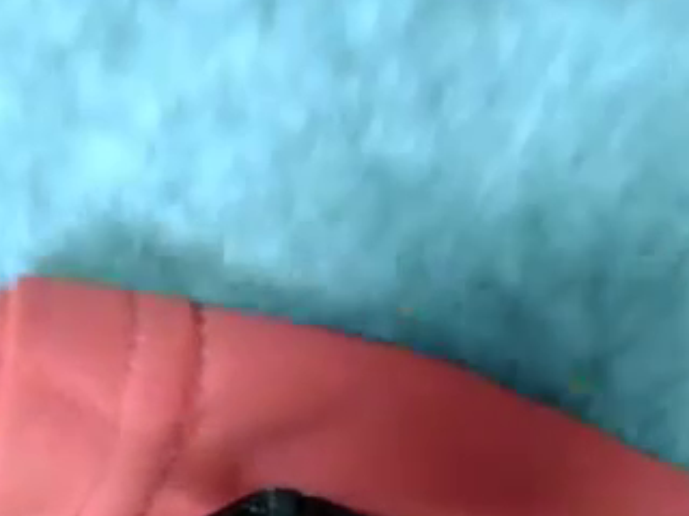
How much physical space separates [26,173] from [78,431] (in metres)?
0.03

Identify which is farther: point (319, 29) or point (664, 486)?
point (664, 486)

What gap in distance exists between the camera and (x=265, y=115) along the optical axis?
95 millimetres

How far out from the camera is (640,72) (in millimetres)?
94

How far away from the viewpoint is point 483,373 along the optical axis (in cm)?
10.8

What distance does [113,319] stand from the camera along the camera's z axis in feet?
0.33

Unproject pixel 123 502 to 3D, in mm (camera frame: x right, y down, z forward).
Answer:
(-25, 28, 110)

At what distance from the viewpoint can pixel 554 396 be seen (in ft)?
0.36

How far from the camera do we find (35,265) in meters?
0.10

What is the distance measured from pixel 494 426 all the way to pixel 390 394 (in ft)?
0.04

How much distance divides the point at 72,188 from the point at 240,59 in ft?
0.07

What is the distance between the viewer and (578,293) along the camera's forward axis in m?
0.10

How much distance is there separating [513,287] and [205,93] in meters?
0.04

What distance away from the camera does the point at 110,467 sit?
107 mm

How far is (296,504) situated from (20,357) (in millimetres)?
37

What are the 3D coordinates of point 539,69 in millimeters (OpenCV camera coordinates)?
(18, -17, 94)

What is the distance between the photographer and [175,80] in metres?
0.09

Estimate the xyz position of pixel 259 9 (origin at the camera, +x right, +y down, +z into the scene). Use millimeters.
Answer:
(-8, -22, 91)
